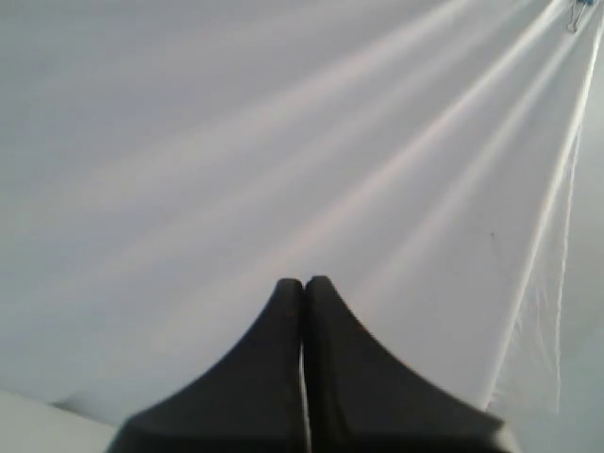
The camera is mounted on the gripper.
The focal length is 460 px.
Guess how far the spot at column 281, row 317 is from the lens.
It's about 10.0 centimeters away.

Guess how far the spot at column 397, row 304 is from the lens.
It's about 74.3 centimeters away.

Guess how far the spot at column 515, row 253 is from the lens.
It's about 77.1 centimeters away.

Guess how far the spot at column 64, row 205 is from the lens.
It's about 68.0 centimeters away.

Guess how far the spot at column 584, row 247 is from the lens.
It's about 80.6 centimeters away.

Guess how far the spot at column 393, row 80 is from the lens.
It's about 73.8 centimeters away.

